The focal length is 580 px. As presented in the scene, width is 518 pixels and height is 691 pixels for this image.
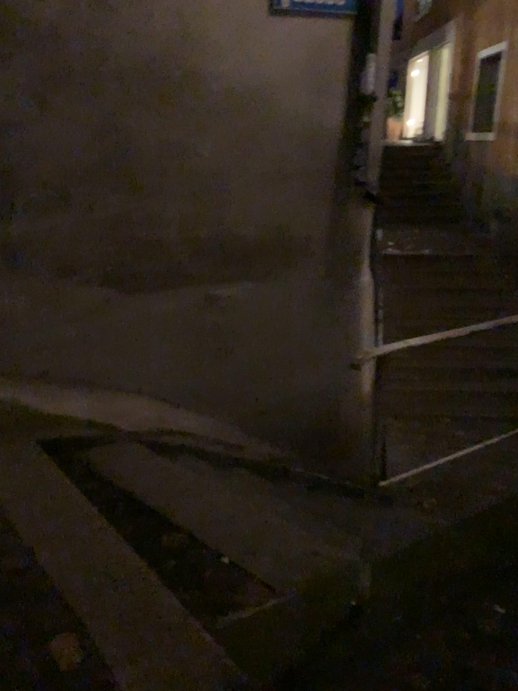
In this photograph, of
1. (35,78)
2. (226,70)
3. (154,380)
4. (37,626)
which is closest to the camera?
(37,626)

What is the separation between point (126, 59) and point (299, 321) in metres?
1.76

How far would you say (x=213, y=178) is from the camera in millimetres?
3223

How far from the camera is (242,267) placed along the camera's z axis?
3.45 meters

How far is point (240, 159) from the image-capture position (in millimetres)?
3223

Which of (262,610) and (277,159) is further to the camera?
(277,159)

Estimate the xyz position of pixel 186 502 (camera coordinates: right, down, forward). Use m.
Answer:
(-0.30, 0.69, 2.43)

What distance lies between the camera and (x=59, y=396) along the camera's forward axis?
3246 millimetres

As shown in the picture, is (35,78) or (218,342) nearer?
(35,78)

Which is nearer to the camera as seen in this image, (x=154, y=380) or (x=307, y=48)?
(x=307, y=48)

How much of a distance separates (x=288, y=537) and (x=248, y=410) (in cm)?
157

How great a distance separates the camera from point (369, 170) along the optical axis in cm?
344

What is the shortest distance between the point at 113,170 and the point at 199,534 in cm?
192

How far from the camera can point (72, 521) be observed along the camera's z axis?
209 centimetres

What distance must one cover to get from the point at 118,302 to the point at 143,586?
6.13 ft

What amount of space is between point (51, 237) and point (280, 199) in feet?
4.25

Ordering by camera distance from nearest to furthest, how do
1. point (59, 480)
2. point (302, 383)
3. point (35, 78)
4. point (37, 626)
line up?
point (37, 626) → point (59, 480) → point (35, 78) → point (302, 383)

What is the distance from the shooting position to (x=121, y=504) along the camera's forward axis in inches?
94.4

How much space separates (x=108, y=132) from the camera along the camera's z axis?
2.99m

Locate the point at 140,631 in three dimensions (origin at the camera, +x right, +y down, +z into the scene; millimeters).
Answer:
(-327, 817, 1610)

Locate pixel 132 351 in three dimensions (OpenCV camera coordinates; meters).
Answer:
(-0.75, 0.08, 3.44)

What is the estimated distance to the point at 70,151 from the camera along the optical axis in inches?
117

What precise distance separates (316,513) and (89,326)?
64.2 inches
